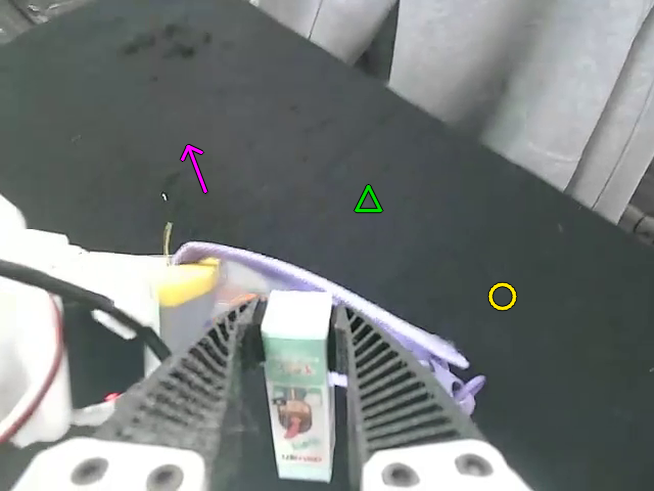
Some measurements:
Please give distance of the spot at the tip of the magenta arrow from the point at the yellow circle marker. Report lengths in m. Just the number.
0.342

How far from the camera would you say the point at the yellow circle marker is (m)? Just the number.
0.391

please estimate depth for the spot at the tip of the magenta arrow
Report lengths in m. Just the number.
0.490

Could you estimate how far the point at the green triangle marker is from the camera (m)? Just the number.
0.446

